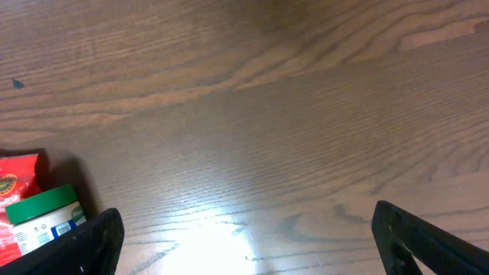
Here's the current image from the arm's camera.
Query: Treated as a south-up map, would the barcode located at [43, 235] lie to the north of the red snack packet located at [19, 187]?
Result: yes
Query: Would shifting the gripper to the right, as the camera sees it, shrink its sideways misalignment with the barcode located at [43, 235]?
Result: no
